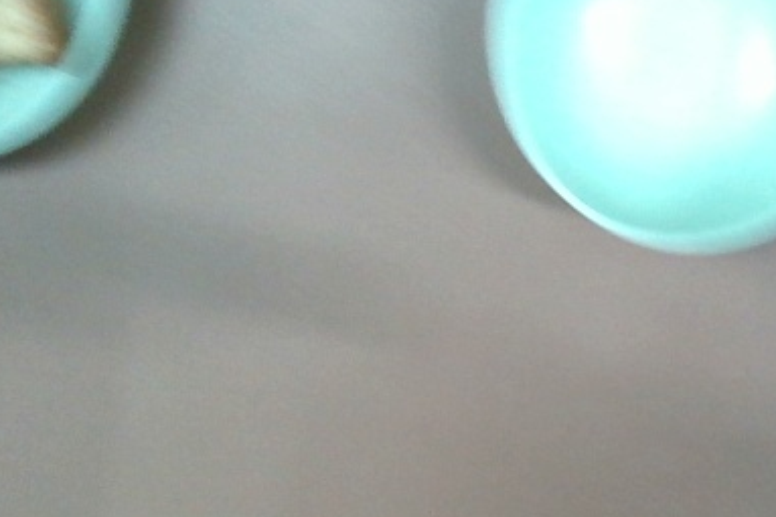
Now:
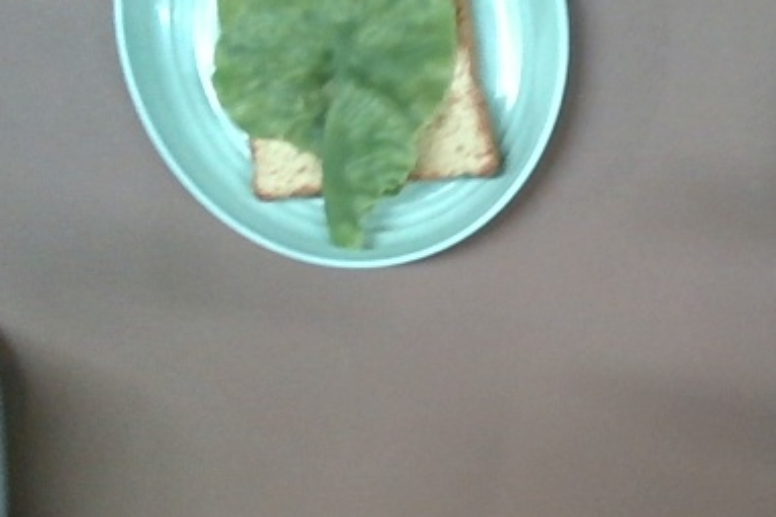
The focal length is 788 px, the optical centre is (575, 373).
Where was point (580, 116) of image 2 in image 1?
[172, 2]
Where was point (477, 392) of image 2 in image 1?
[80, 328]
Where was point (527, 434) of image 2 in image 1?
[144, 381]
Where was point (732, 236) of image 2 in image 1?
[361, 157]
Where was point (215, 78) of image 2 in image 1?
out of view
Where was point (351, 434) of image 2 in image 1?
out of view
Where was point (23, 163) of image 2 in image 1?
out of view
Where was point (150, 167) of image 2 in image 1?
out of view
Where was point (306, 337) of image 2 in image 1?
out of view
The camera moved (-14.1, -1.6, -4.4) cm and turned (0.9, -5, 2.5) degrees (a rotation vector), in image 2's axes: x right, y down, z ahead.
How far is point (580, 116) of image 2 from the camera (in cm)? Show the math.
Same point in image 1: (172, 2)
Lens distortion: small
Corrected for the turn = (172, 2) rotated by (-0.9, 5, -2.5) degrees = (243, 47)
Parallax in x = 243 − 580 = -337 px
Pixels from centre = 243 − 575 = -332 px
Depth = (focal length × move right − pixels from centre × move ahead) / parallax = (788 × (-14.1) − (-332) × (-4.4)) / (-337) = (-11110.8 − 1460.8) / (-337) = -12571.6 / (-337) = 37.3 cm
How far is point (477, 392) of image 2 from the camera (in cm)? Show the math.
Same point in image 1: (80, 328)
Lens distortion: small
Corrected for the turn = (80, 328) rotated by (-0.9, 5, -2.5) degrees = (170, 361)
Parallax in x = 170 − 477 = -307 px
Pixels from centre = 170 − 575 = -405 px
Depth = (focal length × move right − pixels from centre × move ahead) / parallax = (788 × (-14.1) − (-405) × (-4.4)) / (-307) = (-11110.8 − 1782) / (-307) = -12892.8 / (-307) = 42.0 cm
